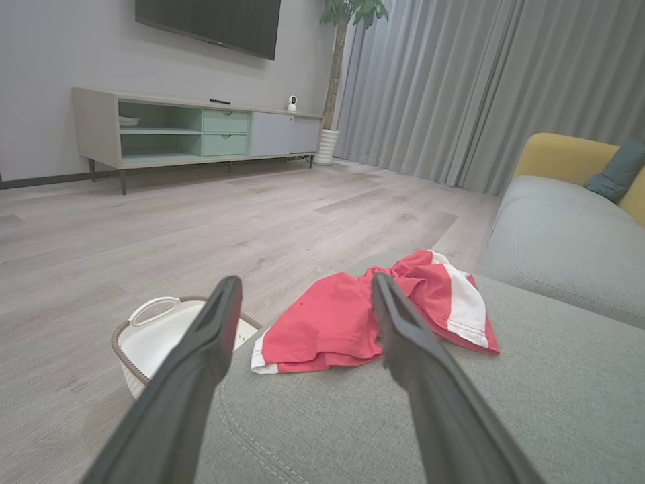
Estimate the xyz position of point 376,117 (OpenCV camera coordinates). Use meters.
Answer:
(0.647, -1.502, 4.054)

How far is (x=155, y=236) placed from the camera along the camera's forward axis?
135.1cm

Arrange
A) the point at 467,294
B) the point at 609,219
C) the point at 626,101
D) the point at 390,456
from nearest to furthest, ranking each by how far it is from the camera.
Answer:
the point at 390,456
the point at 467,294
the point at 609,219
the point at 626,101

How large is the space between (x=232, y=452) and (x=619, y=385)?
38.2 cm

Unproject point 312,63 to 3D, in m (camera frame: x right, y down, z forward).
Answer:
(-0.108, -1.808, 3.378)

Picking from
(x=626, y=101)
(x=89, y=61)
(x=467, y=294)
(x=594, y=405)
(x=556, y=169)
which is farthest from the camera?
(x=626, y=101)

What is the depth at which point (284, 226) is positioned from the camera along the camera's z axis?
67.26 inches

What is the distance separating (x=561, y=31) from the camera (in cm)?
309.0

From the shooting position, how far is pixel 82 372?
668mm

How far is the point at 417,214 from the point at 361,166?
1853 millimetres

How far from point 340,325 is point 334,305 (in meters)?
0.041

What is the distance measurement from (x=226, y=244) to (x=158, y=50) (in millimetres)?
1492

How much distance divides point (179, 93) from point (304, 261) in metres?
1.669

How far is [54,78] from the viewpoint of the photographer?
1594 mm

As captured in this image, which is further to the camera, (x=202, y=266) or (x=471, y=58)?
(x=471, y=58)

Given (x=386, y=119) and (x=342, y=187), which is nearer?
(x=342, y=187)

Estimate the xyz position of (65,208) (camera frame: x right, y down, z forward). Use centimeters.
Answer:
(-119.6, -15.7, 144.7)

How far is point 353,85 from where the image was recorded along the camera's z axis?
4.094m

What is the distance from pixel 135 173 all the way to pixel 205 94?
783mm

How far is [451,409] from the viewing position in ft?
0.199

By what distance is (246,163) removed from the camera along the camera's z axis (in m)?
3.042

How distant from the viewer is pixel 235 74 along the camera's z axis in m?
2.599

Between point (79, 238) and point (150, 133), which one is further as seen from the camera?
point (150, 133)
